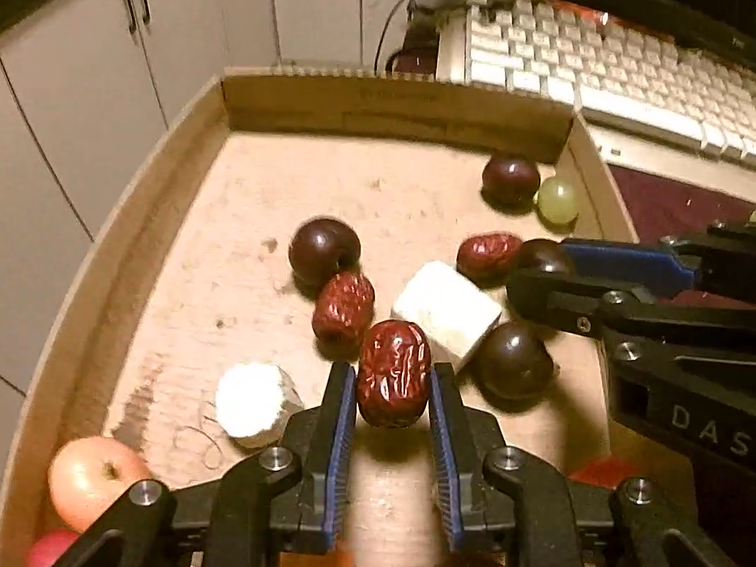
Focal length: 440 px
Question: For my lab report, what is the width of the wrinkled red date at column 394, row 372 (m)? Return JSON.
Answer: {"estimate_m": 0.02}

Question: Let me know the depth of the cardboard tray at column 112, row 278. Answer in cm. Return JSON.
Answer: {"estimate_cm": 14}

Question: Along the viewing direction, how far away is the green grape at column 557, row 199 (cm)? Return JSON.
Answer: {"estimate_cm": 20}

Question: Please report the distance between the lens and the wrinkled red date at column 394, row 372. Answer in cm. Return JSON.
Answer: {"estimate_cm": 11}

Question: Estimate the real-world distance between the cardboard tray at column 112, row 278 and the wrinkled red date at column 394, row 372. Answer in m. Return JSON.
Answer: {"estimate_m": 0.12}

